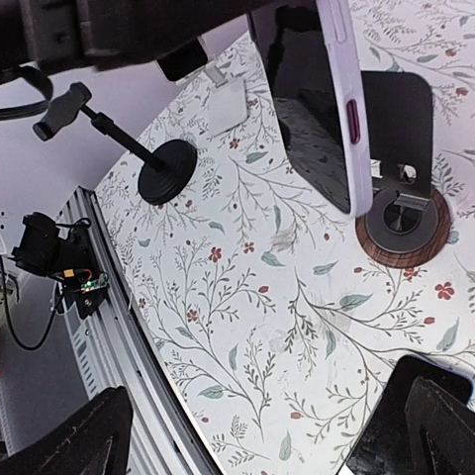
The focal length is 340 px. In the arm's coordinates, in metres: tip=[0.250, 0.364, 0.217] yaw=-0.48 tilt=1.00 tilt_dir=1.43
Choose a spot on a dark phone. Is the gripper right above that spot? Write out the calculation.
Dark phone: at (379, 452)
Where the gripper would land: (378, 392)
Error right in the picture ≈ -0.001 m
Error up in the picture ≈ -0.052 m
Picture right, in the arm's axes = (cos(yaw), sin(yaw)) = (cos(-0.48), sin(-0.48)) = (0.887, -0.462)
Picture up, in the arm's axes = (-sin(yaw), cos(yaw)) = (0.462, 0.887)
Move = error right × picture right + error up × picture up = -0.001 × (0.887, -0.462) + (-0.052) × (0.462, 0.887) = (-0.025, -0.046) m
Goal = tip + move = (0.250, 0.364) + (-0.025, -0.046) = (0.225, 0.318) m
Distance to move = √((-0.025)² + (-0.046)²) = 0.052 m
Lined up (within 0.02 m)? 0.052 ≥ 0.02, so no
